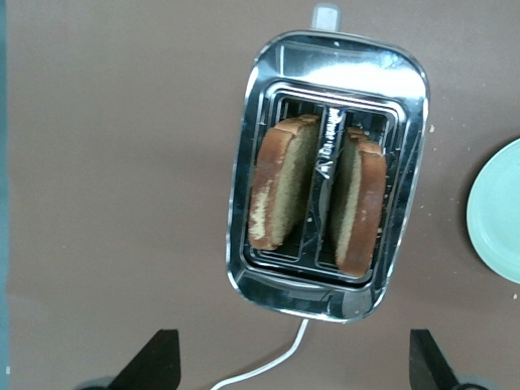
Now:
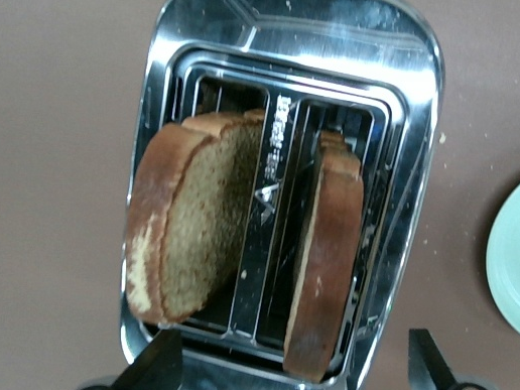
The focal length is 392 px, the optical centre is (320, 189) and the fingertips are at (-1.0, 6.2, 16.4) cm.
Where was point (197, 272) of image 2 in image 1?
[282, 218]
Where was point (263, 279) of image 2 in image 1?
[321, 223]
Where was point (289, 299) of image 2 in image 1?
[335, 237]
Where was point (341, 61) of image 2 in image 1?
[367, 86]
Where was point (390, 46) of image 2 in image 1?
[397, 76]
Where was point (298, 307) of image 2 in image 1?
[352, 230]
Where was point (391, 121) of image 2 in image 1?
[399, 121]
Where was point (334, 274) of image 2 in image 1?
[372, 208]
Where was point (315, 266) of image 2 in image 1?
[362, 204]
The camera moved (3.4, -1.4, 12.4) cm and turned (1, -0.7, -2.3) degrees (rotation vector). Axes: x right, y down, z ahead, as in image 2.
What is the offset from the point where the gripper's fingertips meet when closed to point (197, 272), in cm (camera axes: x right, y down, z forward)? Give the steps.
In image 1: (282, 218)
Lens distortion: small
Corrected for the turn = (282, 218) rotated by (-1, 0.7, 2.3) degrees = (286, 223)
Shift in x = 286 - 197 = 89 px
Pixels from centre = 286 - 320 = -34 px
Depth = (focal length * move right - pixels from centre * move ahead) / shift = (392 * 3.4 - (-34) * 12.4) / 89 = (1332.8 - (-421.6)) / 89 = 1754.4 / 89 = 19.7 cm
Right of the camera = (x - centre x) * depth / focal length = (197 - 320) * 19.7 / 392 = -6.2 cm
Down from the camera = (y - centre y) * depth / focal length = (272 - 189) * 19.7 / 392 = 4.2 cm
Offset = (right, down, depth) - fingertips = (-6.2, 4.2, 19.7) - (-1.0, 6.2, 16.4) = (-5.2, -2.0, 3.3) cm
Between the fingers? no
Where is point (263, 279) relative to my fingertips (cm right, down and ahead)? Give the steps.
In image 1: (321, 223)
Lens distortion: small
Corrected for the turn = (321, 223) rotated by (-1, 0.7, 2.3) degrees = (324, 230)
Shift in x = 324 - 263 = 61 px
Pixels from centre = 324 - 320 = 4 px
Depth = (focal length * move right - pixels from centre * move ahead) / shift = (392 * 3.4 - 4 * 12.4) / 61 = (1332.8 - 49.6) / 61 = 1283.2 / 61 = 21.0 cm
Right of the camera = (x - centre x) * depth / focal length = (263 - 320) * 21.0 / 392 = -3.1 cm
Down from the camera = (y - centre y) * depth / focal length = (279 - 189) * 21.0 / 392 = 4.8 cm
Offset = (right, down, depth) - fingertips = (-3.1, 4.8, 21.0) - (-1.0, 6.2, 16.4) = (-2.1, -1.4, 4.6) cm
Between the fingers? no
